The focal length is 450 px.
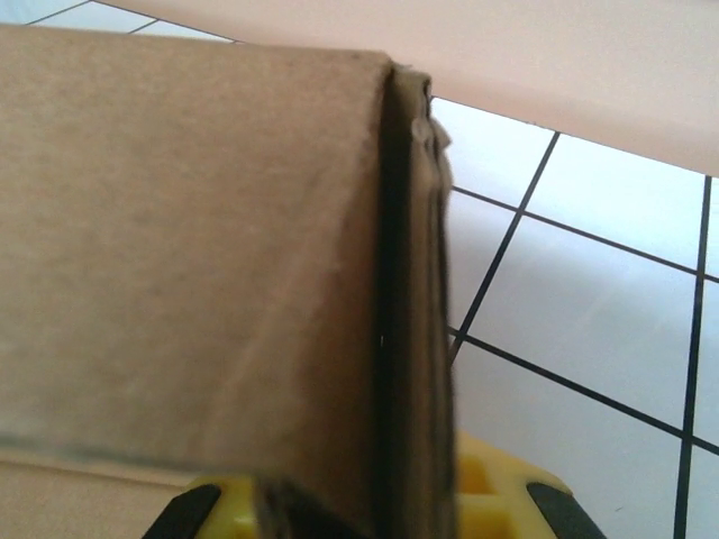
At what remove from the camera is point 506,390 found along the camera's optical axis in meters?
0.195

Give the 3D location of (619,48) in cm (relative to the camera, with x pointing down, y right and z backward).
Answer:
(-14.5, 16.7, -28.2)

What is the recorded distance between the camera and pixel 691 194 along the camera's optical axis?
0.279 meters

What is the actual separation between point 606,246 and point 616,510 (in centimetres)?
14.2

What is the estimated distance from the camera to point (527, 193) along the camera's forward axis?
27.9cm

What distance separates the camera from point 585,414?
0.188 meters

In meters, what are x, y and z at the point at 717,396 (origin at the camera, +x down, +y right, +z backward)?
(0.054, 0.158, -0.194)

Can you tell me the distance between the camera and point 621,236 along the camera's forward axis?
25.6 centimetres

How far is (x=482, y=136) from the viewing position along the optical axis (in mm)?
317

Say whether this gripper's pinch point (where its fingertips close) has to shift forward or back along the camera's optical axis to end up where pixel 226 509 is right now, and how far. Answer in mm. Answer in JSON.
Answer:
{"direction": "back", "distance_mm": 35}

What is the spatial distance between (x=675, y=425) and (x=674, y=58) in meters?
0.223

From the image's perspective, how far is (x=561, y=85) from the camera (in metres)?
0.311

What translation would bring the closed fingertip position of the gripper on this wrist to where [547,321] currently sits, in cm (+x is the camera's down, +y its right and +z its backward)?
(-1.1, 9.1, -12.5)

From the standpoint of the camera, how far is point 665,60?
0.899ft

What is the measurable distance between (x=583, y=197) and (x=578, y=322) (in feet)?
0.325

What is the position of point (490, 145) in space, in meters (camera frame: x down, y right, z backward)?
(-0.090, 0.092, -0.311)

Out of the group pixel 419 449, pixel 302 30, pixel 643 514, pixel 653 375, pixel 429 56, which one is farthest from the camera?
pixel 302 30

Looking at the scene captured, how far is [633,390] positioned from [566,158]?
17.0 cm

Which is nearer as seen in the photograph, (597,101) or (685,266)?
(685,266)

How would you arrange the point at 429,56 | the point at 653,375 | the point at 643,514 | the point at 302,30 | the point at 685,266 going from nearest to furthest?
the point at 643,514
the point at 653,375
the point at 685,266
the point at 429,56
the point at 302,30

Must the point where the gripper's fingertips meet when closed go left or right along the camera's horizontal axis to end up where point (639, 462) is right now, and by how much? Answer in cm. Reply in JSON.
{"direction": "right", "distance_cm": 11.0}

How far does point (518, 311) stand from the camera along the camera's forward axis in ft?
0.728

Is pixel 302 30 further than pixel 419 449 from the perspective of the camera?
Yes

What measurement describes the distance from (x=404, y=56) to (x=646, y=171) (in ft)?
0.646

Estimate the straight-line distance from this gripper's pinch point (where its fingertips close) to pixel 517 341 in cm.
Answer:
13.8

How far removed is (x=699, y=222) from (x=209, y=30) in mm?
437
